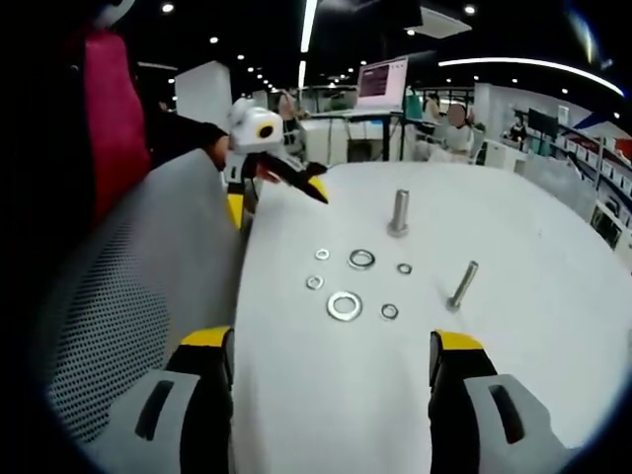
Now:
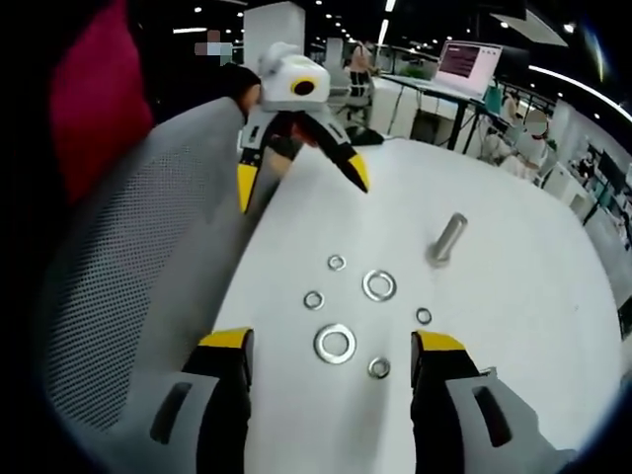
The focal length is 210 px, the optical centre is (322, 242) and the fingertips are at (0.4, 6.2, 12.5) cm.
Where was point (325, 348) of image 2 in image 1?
[337, 310]
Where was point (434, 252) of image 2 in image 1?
[393, 227]
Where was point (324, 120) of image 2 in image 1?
[282, 156]
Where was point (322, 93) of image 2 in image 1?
[278, 134]
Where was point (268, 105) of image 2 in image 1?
[240, 149]
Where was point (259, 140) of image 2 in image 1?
[239, 176]
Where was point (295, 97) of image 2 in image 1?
[260, 140]
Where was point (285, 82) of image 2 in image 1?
[252, 129]
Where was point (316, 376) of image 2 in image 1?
[338, 334]
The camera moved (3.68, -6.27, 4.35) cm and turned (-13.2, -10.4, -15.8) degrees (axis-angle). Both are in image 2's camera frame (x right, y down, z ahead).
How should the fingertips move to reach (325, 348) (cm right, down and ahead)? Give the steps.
In image 1: (337, 310)
Lens distortion: too large to triangulate
Depth by eye ~ 16.4 cm
Right of the camera ~ 0.2 cm
Down from the camera ~ 9.1 cm
Offset = (right, down, depth) - fingertips = (0.2, 9.1, 16.4) - (0.4, 6.2, 12.5) = (-0.2, 2.9, 3.9) cm
Would the fingertips close on that exact spot? no
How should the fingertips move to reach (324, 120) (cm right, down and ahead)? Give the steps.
In image 1: (282, 156)
Lens distortion: too large to triangulate
Depth by eye ~ 23.5 cm
Right of the camera ~ 0.2 cm
Down from the camera ~ -15.4 cm
Offset = (right, down, depth) - fingertips = (0.2, -15.4, 23.5) - (0.4, 6.2, 12.5) = (-0.2, -21.6, 11.0) cm
Would the fingertips close on that exact spot? no
